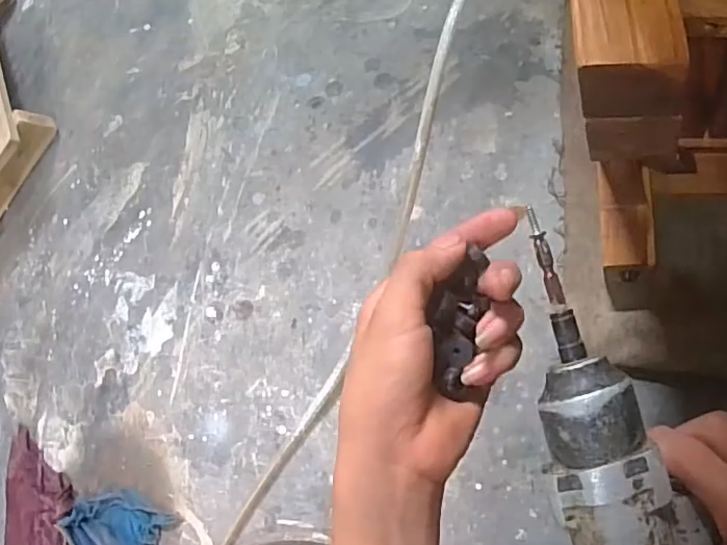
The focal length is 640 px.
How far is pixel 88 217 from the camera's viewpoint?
2.689 ft

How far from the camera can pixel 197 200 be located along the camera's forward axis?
74.2 centimetres

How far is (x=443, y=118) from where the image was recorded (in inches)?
25.29

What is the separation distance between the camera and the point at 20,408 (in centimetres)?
80.5

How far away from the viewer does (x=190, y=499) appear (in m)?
0.650

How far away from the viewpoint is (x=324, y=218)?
66.3 centimetres

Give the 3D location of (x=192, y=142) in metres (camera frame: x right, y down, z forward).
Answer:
(-0.216, -0.165, 0.770)

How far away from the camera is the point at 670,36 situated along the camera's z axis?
0.714 feet

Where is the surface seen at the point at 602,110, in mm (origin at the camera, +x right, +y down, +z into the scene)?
(99, -73, 257)

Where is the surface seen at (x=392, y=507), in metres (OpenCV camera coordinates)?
(0.011, 0.106, 0.276)

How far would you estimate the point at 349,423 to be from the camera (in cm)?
28.2

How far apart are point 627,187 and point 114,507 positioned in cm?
66.0

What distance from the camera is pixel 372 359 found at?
0.927 ft
